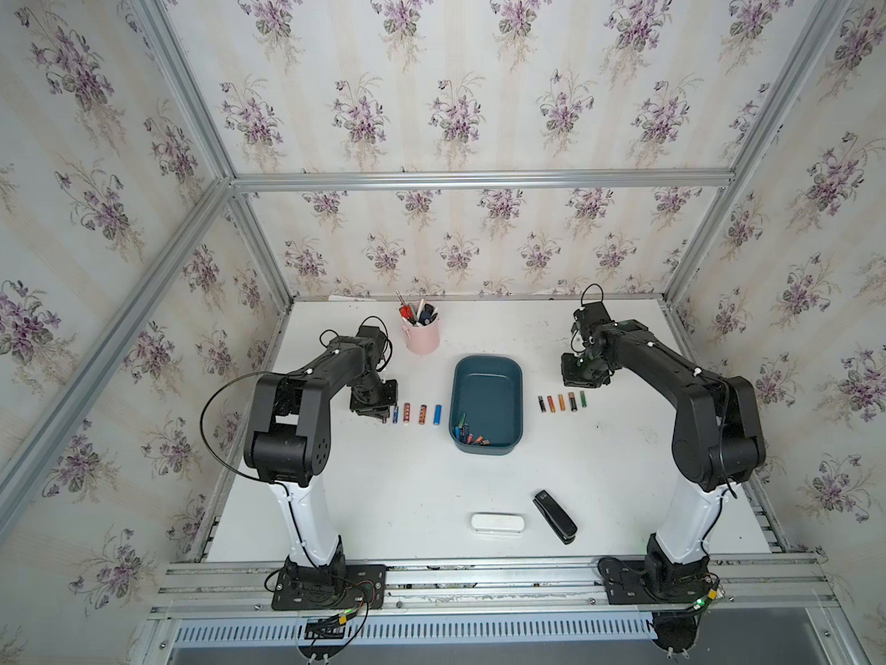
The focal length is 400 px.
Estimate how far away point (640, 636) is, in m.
0.707
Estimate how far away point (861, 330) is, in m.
0.726
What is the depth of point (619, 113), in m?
0.887
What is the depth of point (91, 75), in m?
0.624
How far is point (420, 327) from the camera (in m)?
1.015
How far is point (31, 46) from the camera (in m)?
0.540
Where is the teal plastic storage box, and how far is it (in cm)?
(492, 397), 100.0 cm
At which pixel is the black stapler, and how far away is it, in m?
(562, 525), 0.786 m
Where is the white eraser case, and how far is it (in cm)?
(478, 522), 79.8 cm
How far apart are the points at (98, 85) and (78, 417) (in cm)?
51.2
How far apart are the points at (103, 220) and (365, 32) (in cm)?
56.4
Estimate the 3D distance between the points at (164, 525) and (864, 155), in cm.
144.7
